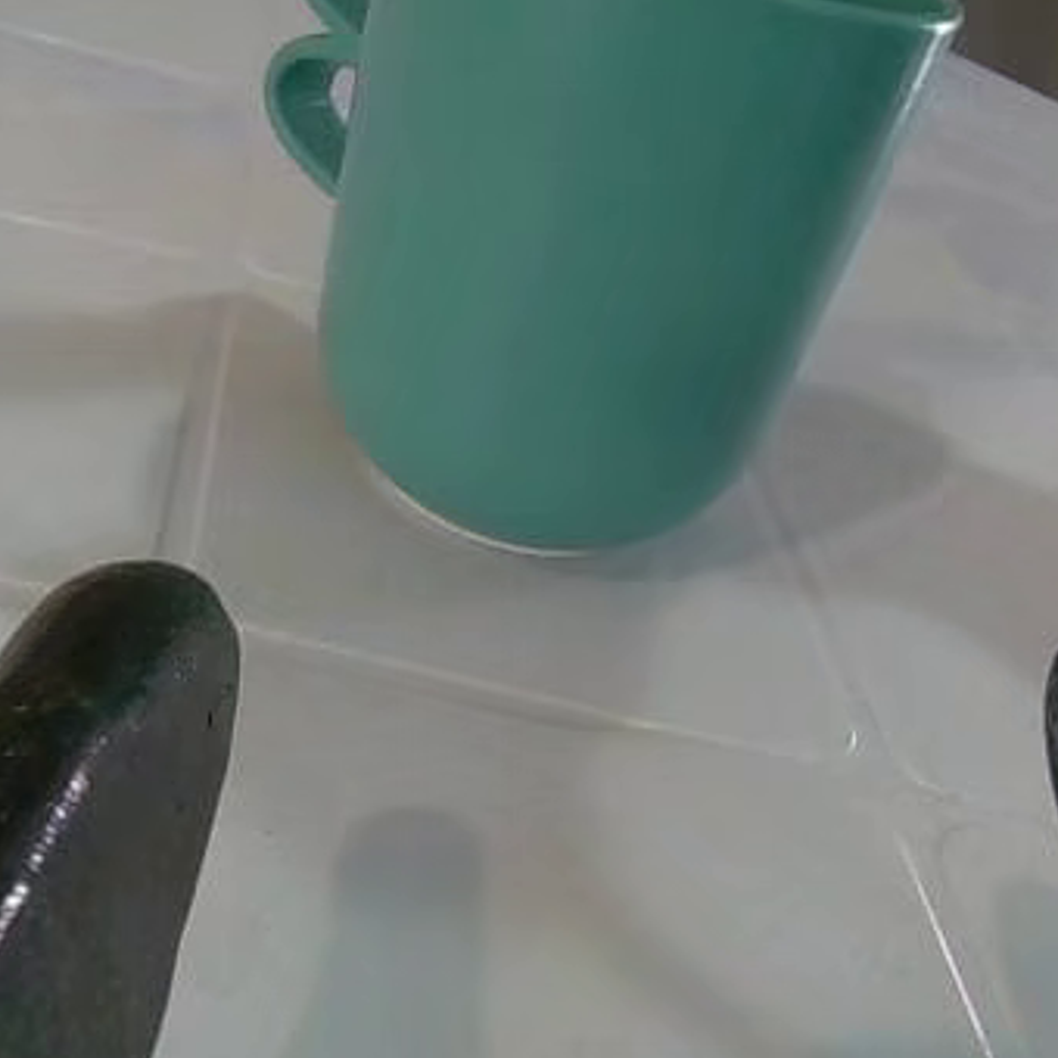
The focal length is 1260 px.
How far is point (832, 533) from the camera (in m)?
0.238
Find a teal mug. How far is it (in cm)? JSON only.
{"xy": [592, 182], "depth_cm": 16.3}
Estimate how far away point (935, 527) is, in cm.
25.2
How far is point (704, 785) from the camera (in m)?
0.177
